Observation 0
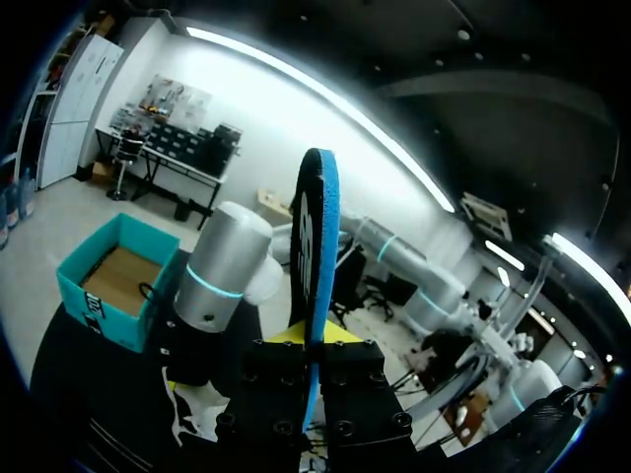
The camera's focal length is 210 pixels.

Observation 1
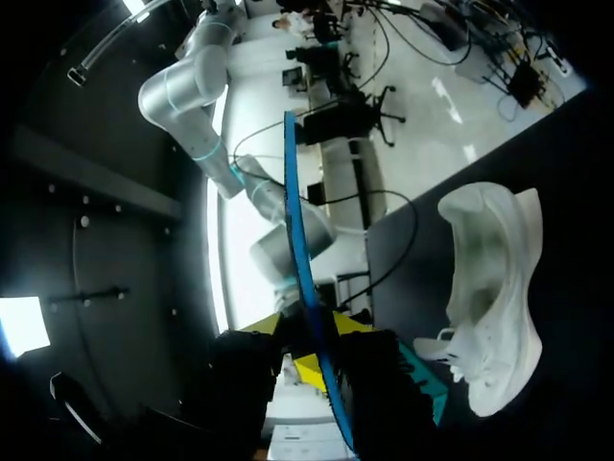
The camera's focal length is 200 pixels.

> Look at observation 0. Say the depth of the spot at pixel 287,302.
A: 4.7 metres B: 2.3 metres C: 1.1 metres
B
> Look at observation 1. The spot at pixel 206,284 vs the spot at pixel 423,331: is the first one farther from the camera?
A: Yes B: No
A
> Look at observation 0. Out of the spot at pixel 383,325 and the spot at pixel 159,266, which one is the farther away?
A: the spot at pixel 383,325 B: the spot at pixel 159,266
A
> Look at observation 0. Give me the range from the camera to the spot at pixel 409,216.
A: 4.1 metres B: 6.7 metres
A
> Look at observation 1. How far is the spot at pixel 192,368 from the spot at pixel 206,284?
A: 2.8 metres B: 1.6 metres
B
